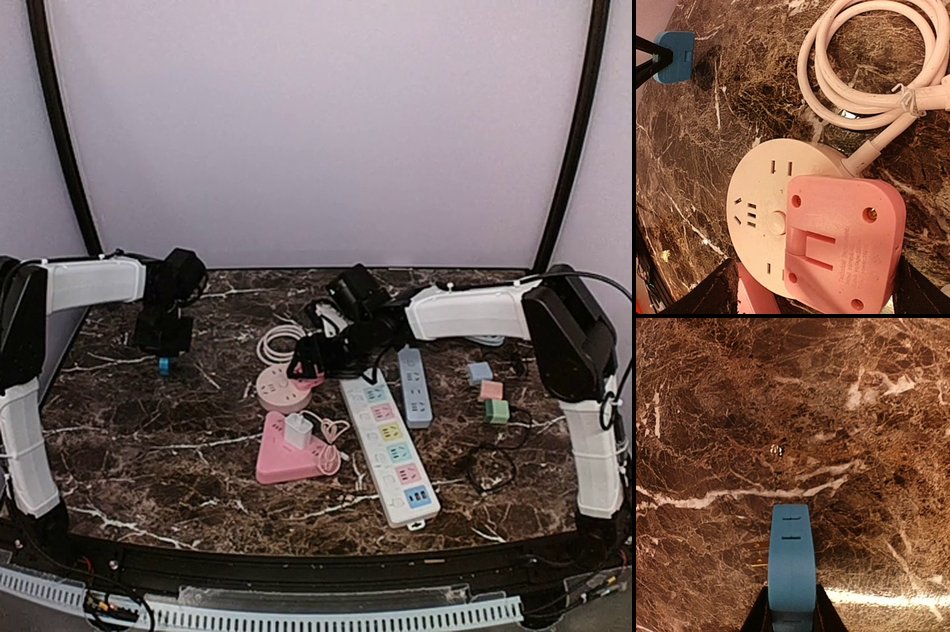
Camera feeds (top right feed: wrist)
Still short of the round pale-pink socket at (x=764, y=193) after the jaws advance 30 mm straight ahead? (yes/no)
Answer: yes
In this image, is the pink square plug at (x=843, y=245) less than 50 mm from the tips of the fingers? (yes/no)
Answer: yes
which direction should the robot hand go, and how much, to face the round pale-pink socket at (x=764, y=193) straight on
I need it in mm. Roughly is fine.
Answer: left by 31 mm and up by 10 mm
